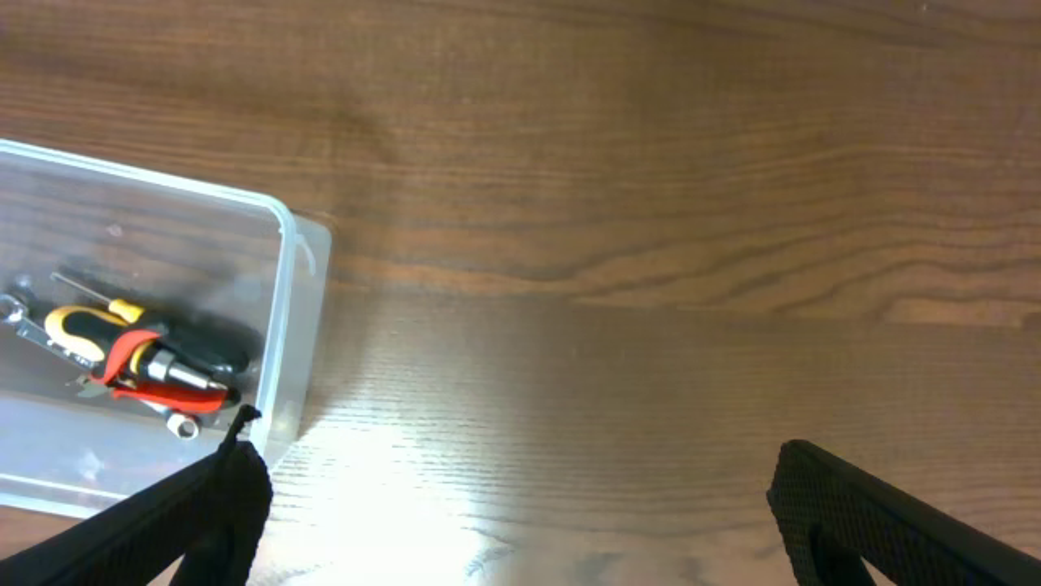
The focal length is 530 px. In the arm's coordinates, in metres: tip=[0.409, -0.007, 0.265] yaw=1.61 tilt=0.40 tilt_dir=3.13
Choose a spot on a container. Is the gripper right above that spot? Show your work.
Container: pixel (200, 246)
Where the gripper would land: (508, 331)
Error right in the picture ~ -0.215 m
Error up in the picture ~ 0.057 m
Picture right, in the arm's axes = (cos(yaw), sin(yaw)) = (cos(1.61), sin(1.61)) = (-0.039, 0.999)
Picture up, in the arm's axes = (-sin(yaw), cos(yaw)) = (-0.999, -0.039)
Move = error right * picture right + error up * picture up = -0.215 * (-0.039, 0.999) + 0.057 * (-0.999, -0.039) = (-0.049, -0.217) m
Goal = tip + move = (0.409, -0.007) + (-0.049, -0.217) = (0.360, -0.224) m
Distance to move = sqrt((-0.049)**2 + (-0.217)**2) = 0.222 m
Lined up (within 0.02 m)? 0.222 >= 0.02, so no
